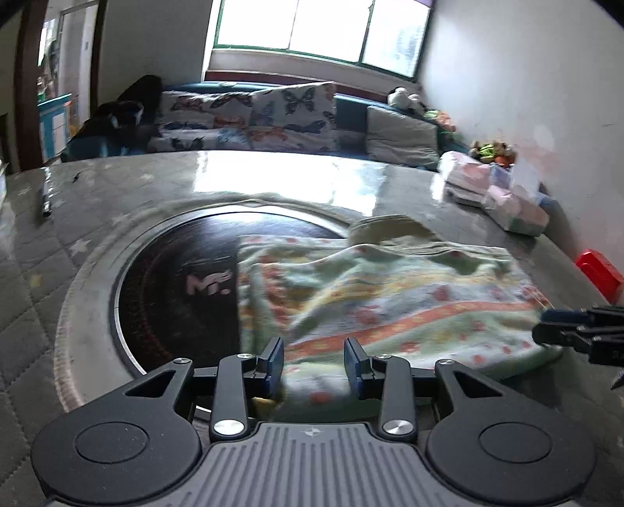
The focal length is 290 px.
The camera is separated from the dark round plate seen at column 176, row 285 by 21.0 centimetres.
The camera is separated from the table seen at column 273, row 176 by 40.2 centimetres.
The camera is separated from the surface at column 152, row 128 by 133.6 centimetres.
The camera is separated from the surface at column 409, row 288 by 22.0 centimetres.
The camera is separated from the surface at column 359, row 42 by 210.1 centimetres.
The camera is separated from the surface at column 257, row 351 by 17.2 centimetres.
